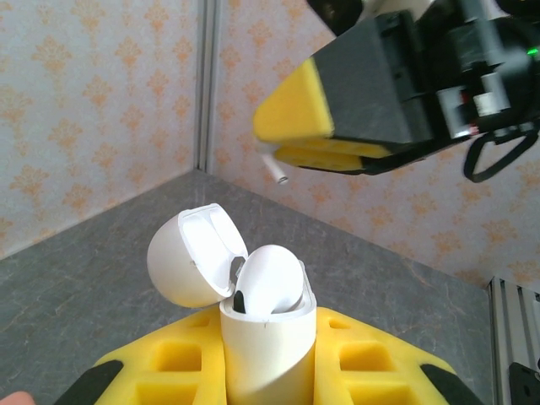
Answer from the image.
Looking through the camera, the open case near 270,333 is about 0.06m away.
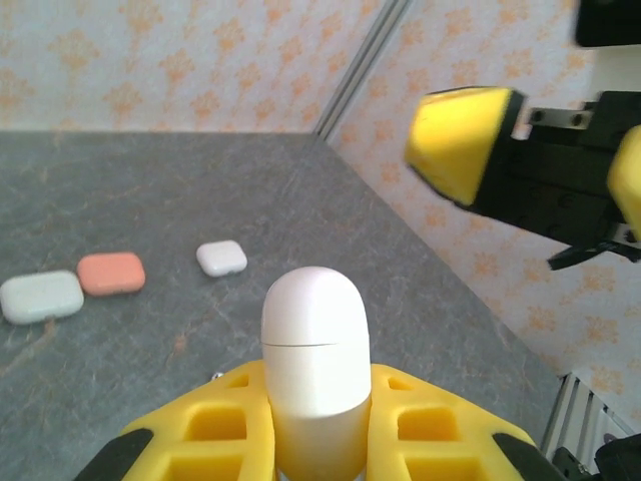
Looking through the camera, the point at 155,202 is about 0.51m away.
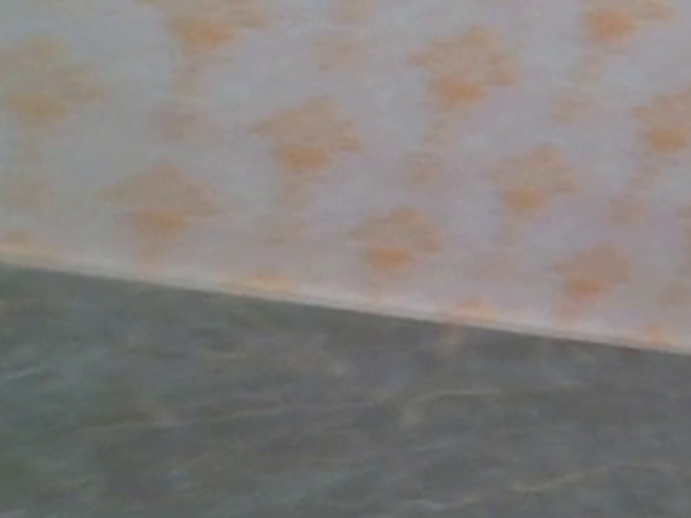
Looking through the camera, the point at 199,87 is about 0.55m away.
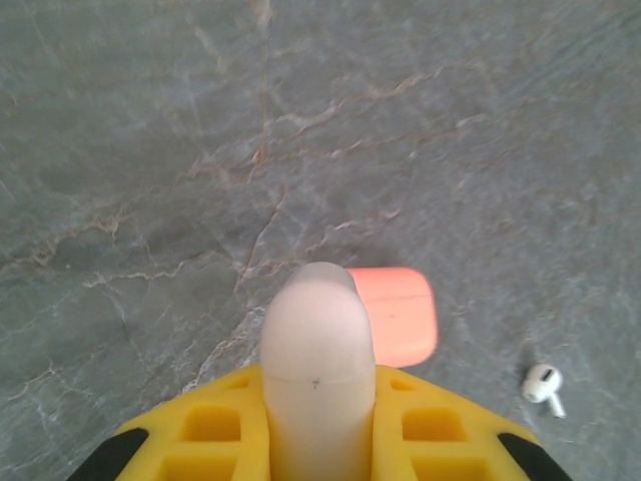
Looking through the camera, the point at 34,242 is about 0.13m away.
